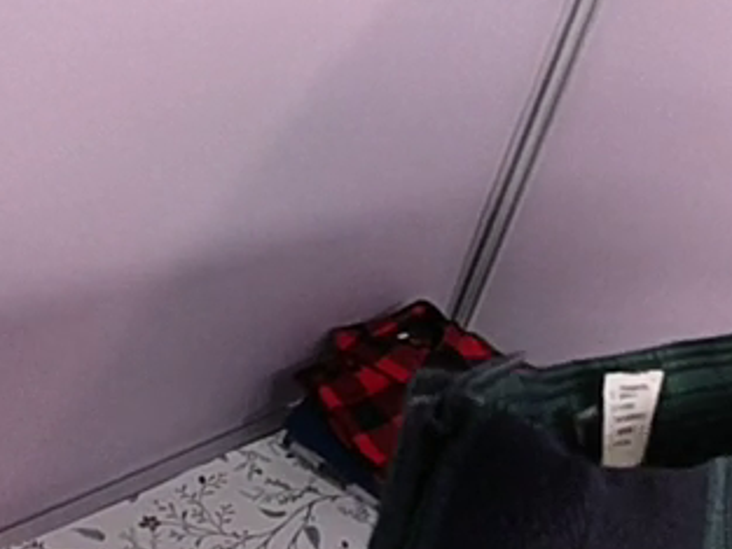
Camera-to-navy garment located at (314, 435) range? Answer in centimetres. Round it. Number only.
80
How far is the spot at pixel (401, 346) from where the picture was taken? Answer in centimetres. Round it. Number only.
86
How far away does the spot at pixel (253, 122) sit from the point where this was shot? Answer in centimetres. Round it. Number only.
63
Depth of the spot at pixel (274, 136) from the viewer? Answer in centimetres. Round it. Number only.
66
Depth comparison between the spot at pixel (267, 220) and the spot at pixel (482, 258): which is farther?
spot at pixel (482, 258)
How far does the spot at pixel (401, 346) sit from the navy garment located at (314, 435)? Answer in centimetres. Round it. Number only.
14
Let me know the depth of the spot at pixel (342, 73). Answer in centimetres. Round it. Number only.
68
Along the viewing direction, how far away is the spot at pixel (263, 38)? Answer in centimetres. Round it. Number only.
59
